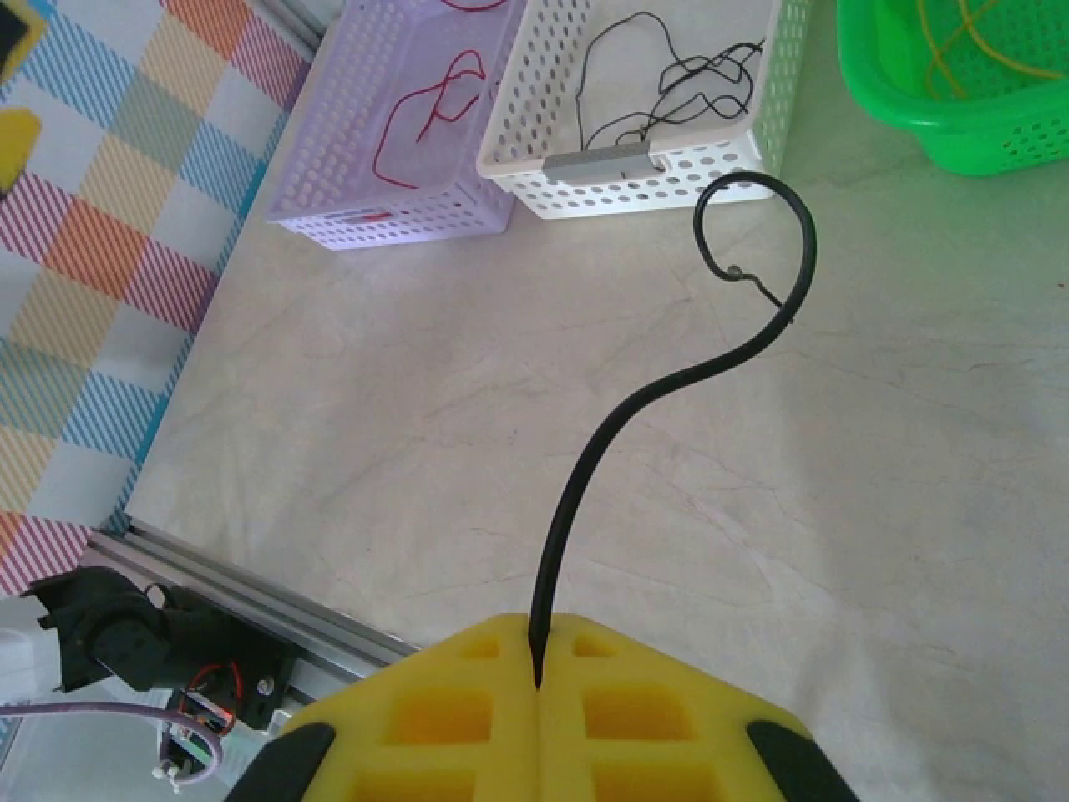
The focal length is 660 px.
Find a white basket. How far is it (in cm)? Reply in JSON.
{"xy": [655, 167], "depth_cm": 42.0}
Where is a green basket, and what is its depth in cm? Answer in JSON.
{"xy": [1008, 124], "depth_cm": 29.0}
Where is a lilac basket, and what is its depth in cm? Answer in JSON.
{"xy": [391, 49], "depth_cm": 74.6}
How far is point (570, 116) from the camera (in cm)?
56.6
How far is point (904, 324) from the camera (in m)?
0.369
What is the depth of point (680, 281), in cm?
45.8
